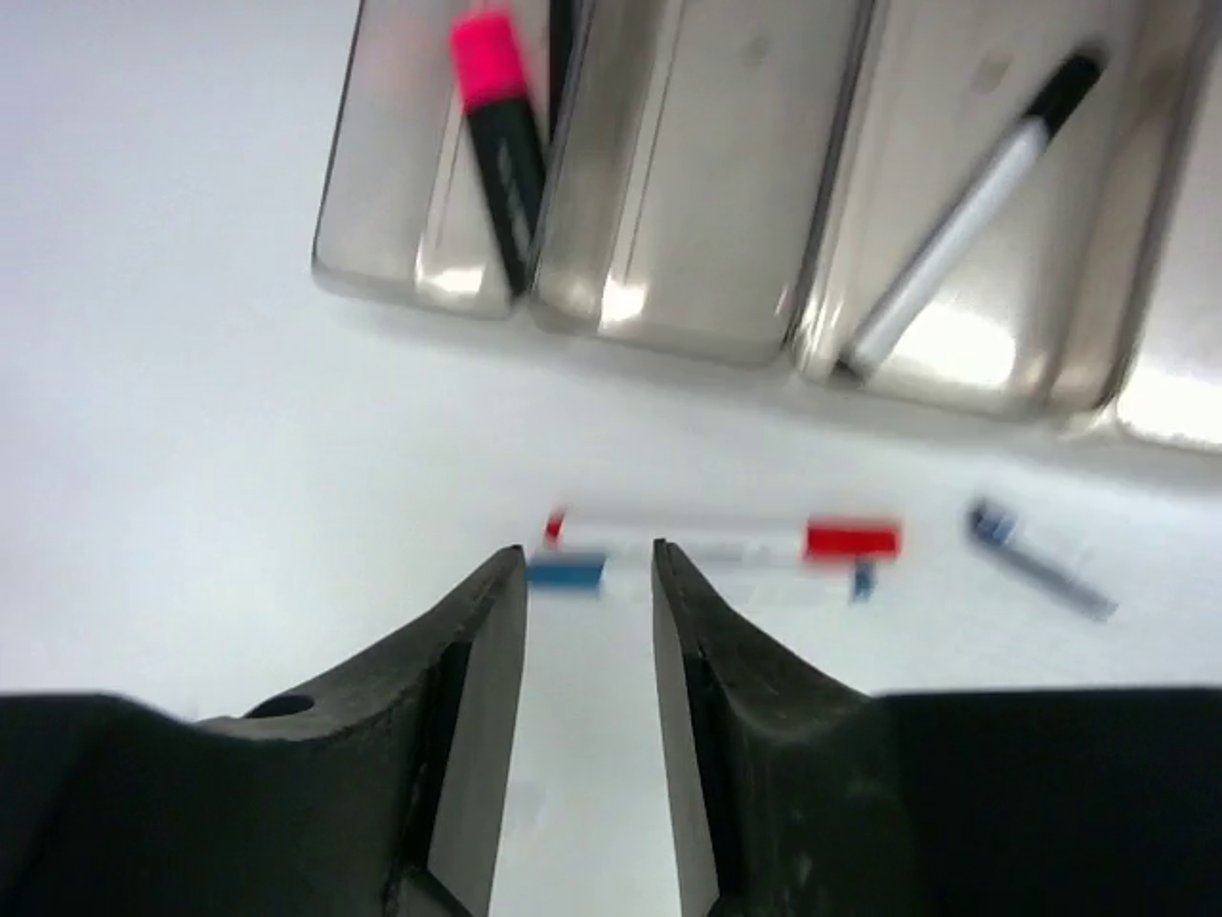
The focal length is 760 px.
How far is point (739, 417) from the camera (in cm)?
26.1
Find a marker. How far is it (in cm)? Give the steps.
Pixel: (1075, 77)
Opposite edges: (845, 377), (1099, 49)
Apparent size = sqrt((1099 - 845)^2 + (377 - 49)^2) = 415 px
Physical size: about 12.6 cm
Depth = focal length * physical size / apparent size = 760 * 12.6 / 415 = 23.1 cm
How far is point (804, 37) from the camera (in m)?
0.257
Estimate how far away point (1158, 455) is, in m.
0.228
